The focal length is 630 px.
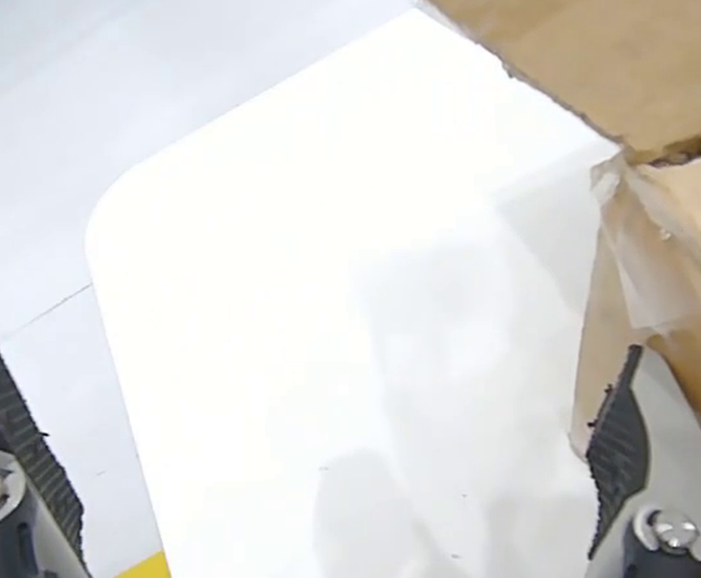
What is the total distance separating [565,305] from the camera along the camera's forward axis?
0.887ft

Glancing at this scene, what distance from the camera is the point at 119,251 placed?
35.2cm

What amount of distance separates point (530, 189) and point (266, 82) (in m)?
1.215

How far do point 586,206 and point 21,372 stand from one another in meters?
1.203

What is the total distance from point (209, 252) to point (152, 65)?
1.409m

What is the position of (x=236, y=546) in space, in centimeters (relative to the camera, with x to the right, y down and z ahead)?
(-4.7, 10.6, 25.1)

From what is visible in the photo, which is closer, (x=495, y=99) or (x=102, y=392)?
(x=495, y=99)

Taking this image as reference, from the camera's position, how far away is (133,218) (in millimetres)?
363

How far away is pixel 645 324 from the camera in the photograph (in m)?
0.116

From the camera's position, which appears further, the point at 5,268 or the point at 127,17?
the point at 127,17

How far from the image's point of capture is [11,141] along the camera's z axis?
158.8cm

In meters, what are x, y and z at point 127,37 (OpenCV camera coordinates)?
(-0.594, -0.671, 1.659)

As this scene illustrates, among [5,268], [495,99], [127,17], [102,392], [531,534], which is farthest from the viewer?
[127,17]

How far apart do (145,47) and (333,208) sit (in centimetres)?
150.2

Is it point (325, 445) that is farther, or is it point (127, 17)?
point (127, 17)

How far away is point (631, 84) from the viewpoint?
0.352 ft

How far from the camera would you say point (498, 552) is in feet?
0.741

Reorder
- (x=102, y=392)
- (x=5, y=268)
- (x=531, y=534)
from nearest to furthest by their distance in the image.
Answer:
(x=531, y=534) → (x=102, y=392) → (x=5, y=268)

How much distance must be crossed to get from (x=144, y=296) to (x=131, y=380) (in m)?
0.049

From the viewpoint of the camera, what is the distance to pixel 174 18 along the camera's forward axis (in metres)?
1.638

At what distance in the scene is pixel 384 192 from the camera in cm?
32.7

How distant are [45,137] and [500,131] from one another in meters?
1.520

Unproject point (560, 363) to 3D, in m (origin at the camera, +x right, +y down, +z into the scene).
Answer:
(0.085, 0.030, 0.257)
